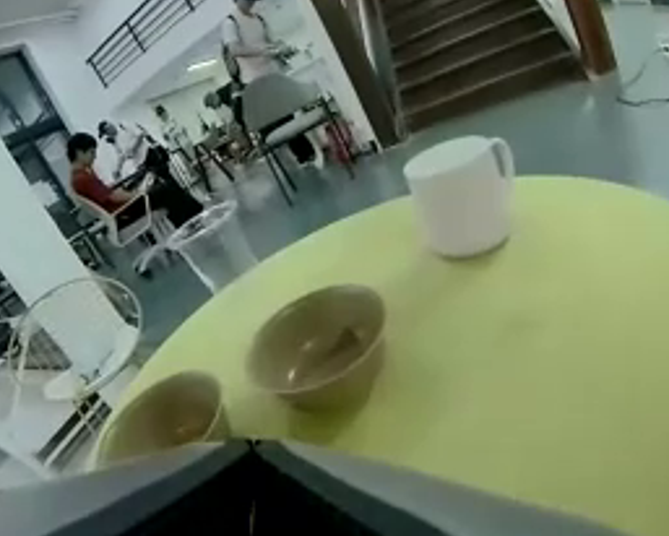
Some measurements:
Depth estimate for the white cup at (464,196), please. Answer in cm. Just the number. 34
Please tell me the depth of point (467,336) as seen from the camera. Answer in cm. Just the number. 30
Less than 60 centimetres between the lens and point (342,420)? yes
